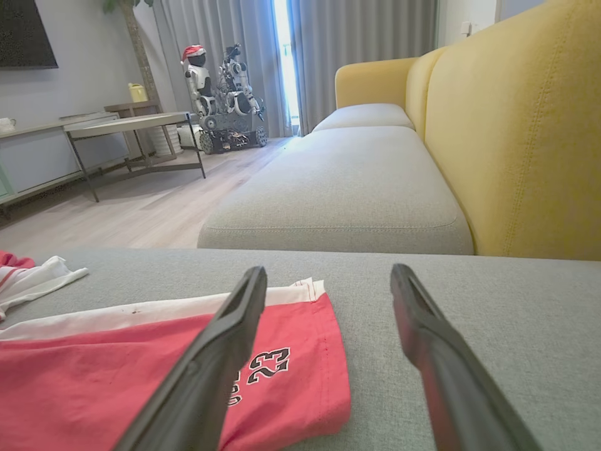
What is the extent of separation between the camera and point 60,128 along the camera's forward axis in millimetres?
2294

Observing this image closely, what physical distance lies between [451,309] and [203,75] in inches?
154.77

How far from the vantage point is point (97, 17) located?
118.05 inches

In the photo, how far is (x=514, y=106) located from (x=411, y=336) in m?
0.496

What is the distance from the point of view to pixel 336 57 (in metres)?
3.454

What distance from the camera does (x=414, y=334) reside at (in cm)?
7.9

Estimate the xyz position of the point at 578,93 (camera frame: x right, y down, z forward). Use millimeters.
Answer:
(350, -169, 365)

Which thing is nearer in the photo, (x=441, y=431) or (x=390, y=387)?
(x=441, y=431)

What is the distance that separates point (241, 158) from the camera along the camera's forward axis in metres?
2.995

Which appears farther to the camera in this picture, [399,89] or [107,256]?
[399,89]

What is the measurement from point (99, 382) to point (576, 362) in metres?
0.347

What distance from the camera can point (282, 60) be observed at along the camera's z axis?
3610 mm

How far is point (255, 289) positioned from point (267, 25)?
13.276 ft

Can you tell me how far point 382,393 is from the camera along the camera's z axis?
7.89 inches

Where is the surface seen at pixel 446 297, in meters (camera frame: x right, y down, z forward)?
(0.143, 0.070, 0.287)

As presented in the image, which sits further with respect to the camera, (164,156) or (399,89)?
(164,156)

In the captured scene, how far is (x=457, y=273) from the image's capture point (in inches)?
12.94
